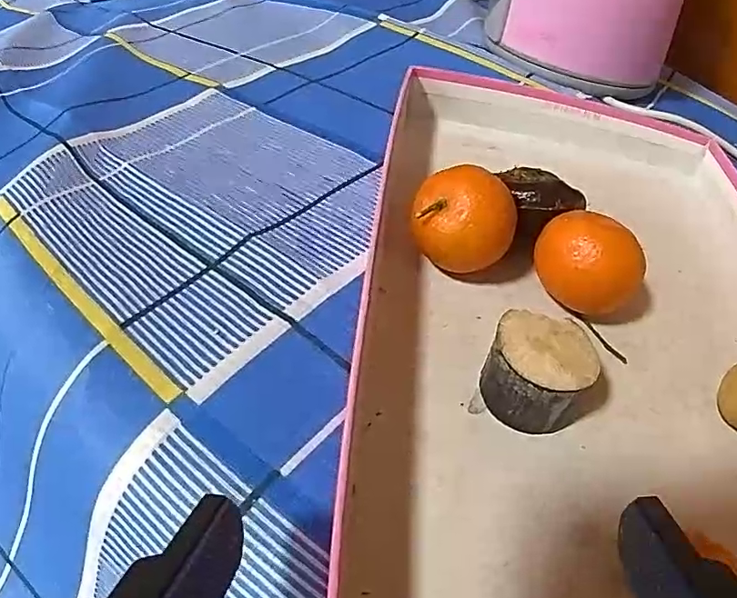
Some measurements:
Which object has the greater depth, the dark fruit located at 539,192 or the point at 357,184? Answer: point at 357,184
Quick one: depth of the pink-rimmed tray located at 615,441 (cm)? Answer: 16.1
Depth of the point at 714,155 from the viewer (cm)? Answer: 26.9
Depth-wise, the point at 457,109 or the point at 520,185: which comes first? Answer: point at 520,185
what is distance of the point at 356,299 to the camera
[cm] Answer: 19.6
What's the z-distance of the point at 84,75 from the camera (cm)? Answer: 32.7
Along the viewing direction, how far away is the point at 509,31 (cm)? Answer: 36.0
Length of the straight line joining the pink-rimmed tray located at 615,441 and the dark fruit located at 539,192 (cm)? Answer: 10.1
